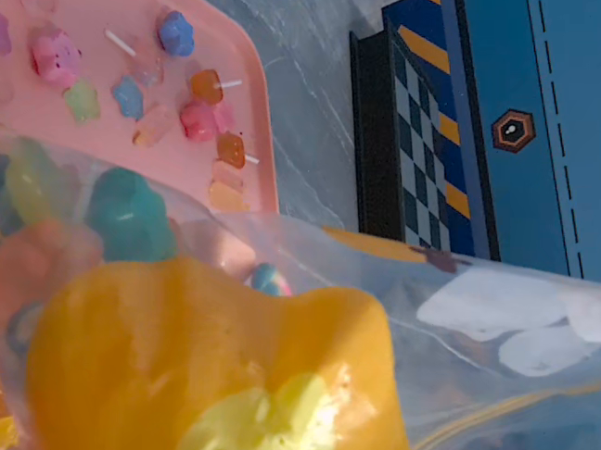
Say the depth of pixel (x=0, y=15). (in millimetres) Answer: around 260 mm
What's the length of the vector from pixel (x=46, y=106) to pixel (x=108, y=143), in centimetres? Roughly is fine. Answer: around 4 cm
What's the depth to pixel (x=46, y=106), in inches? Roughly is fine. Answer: around 11 in
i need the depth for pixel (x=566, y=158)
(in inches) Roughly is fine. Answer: around 29 in
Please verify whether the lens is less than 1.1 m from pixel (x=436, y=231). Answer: yes
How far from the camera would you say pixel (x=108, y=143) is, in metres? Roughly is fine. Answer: around 0.31 m
